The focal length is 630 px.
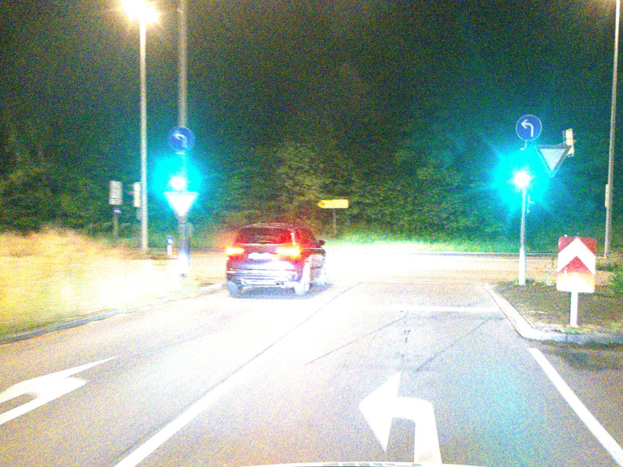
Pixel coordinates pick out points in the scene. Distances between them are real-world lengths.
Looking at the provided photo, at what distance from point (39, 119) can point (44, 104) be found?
305cm

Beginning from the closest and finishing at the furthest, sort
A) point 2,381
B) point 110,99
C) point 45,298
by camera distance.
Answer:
point 2,381
point 45,298
point 110,99

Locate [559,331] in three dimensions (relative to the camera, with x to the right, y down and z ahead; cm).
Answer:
(346, 131, 864)

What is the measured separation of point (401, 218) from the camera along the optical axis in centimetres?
4204

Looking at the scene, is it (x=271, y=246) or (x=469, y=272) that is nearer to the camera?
(x=271, y=246)

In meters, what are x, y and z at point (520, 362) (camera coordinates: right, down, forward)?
(2.48, 1.46, 7.35)

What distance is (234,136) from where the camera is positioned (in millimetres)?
46163

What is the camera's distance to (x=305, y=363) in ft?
23.4

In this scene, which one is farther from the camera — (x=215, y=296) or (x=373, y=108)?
(x=373, y=108)

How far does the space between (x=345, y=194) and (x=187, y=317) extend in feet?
111

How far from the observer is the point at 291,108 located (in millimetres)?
49489

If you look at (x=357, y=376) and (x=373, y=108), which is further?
(x=373, y=108)

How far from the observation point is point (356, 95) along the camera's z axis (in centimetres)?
4399

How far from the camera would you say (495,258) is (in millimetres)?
31570

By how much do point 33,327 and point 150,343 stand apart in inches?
66.6

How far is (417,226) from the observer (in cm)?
4249

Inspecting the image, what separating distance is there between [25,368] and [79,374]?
0.65 m

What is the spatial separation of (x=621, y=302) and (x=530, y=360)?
5487mm

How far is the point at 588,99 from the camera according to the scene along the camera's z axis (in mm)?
38980

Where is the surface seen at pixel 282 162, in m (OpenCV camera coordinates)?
(-2.02, -4.71, 43.98)

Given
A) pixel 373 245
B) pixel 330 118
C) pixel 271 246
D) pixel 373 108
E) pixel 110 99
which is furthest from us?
pixel 110 99

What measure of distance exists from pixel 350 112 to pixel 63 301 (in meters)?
34.3

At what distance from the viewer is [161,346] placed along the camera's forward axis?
26.4 feet
